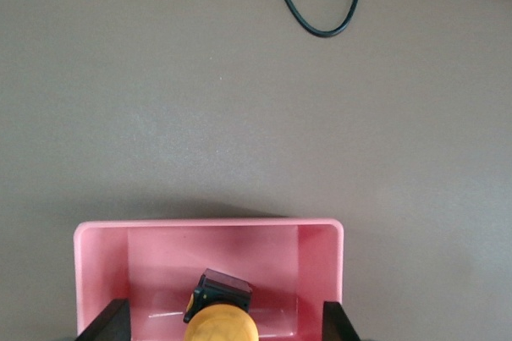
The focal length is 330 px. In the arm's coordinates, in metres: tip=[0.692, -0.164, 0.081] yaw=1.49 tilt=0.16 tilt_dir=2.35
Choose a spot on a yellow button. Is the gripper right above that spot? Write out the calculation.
Yellow button: at (222, 340)
Going straight down, the gripper lands at: (228, 303)
Gap right in the image ≈ -0.004 m
Gap up in the image ≈ -0.016 m
Image right, in the arm's axes = (cos(yaw), sin(yaw)) = (cos(1.49), sin(1.49)) = (0.081, 0.997)
Image up, in the arm's axes = (-sin(yaw), cos(yaw)) = (-0.997, 0.081)
Move = gap right × image right + gap up × image up = -0.004 × (0.081, 0.997) + (-0.016) × (-0.997, 0.081) = (0.016, -0.005) m
New position = tip + move = (0.692, -0.164) + (0.016, -0.005) = (0.708, -0.169) m
Distance to move = √(0.016² + (-0.005)²) = 0.017 m
Lined up (within 0.02 m)? 0.017 < 0.02, so yes
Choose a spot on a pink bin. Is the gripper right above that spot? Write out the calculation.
Pink bin: at (317, 239)
Going straight down, the gripper lands at: (228, 303)
Gap right in the image ≈ 0.060 m
Gap up in the image ≈ 0.027 m
Image right, in the arm's axes = (cos(yaw), sin(yaw)) = (cos(1.49), sin(1.49)) = (0.081, 0.997)
Image up, in the arm's axes = (-sin(yaw), cos(yaw)) = (-0.997, 0.081)
Move = gap right × image right + gap up × image up = 0.060 × (0.081, 0.997) + 0.027 × (-0.997, 0.081) = (-0.022, 0.062) m
New position = tip + move = (0.692, -0.164) + (-0.022, 0.062) = (0.670, -0.102) m
Distance to move = √((-0.022)² + 0.062²) = 0.066 m
Lined up (within 0.02 m)? 0.066 ≥ 0.02, so no
